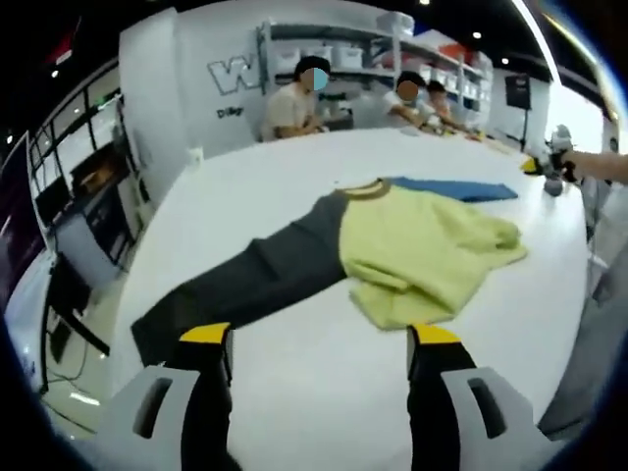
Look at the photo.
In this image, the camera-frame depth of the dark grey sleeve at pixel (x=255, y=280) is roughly 263 mm.
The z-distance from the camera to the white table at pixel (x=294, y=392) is 154 mm.
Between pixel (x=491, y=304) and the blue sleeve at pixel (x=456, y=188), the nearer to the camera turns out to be pixel (x=491, y=304).
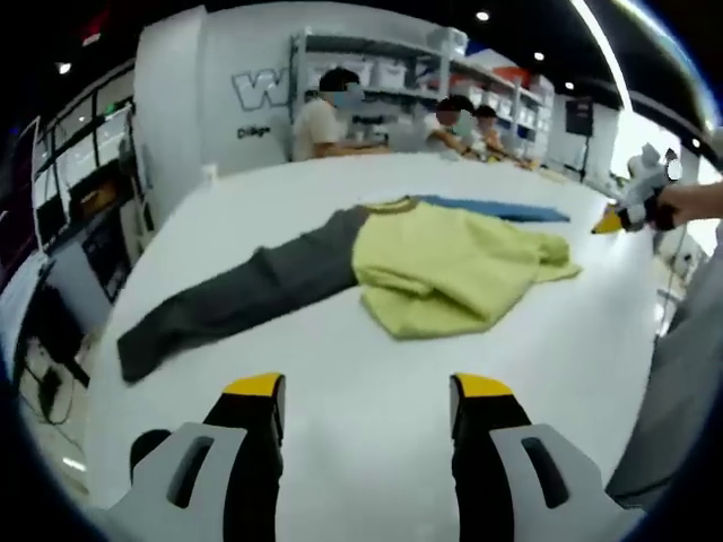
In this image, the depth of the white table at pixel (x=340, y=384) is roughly 170 mm.
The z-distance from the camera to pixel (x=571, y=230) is 420 mm.
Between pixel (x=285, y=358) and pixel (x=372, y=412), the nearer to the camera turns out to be pixel (x=372, y=412).
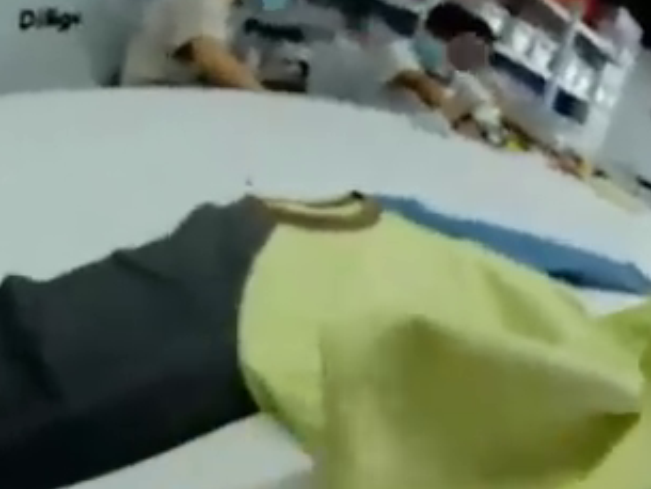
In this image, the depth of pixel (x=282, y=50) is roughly 2359 mm.
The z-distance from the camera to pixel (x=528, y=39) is 2943 mm.
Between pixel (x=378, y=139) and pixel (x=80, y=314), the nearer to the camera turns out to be pixel (x=80, y=314).
